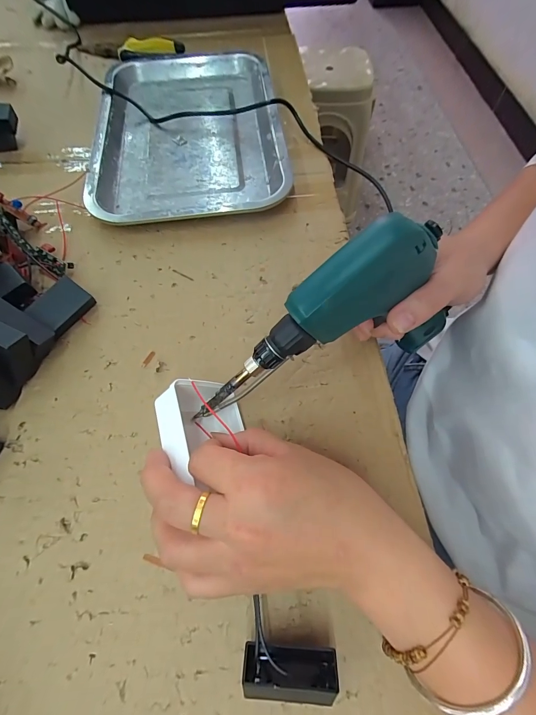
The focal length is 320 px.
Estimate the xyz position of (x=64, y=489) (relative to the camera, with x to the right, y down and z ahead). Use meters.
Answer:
(-0.142, 0.092, 0.224)

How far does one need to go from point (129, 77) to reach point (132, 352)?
0.417 m

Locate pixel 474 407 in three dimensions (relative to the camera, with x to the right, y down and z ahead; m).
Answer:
(0.147, 0.036, 0.228)

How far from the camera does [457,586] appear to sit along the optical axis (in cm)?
15.6

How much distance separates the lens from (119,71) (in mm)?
428

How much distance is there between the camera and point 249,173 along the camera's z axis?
0.360 metres

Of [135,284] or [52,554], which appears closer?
[52,554]

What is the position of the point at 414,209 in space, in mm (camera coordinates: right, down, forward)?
(681, -688, 1493)

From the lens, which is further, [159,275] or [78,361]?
[159,275]

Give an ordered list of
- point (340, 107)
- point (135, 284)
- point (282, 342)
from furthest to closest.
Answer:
1. point (340, 107)
2. point (135, 284)
3. point (282, 342)

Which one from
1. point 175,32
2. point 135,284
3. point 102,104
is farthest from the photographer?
point 175,32

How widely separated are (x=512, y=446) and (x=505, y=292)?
100mm

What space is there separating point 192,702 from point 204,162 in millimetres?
455

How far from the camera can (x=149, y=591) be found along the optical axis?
0.651 feet

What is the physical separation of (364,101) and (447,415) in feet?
3.929

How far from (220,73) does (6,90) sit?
29.7 cm

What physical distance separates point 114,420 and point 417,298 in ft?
0.766

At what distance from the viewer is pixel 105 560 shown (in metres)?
0.206

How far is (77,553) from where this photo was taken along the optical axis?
0.208 m

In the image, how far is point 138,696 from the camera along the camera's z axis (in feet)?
0.585

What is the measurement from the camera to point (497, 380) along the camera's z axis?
0.688 ft

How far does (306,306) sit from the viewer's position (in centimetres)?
18.3

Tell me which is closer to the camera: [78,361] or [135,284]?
[78,361]
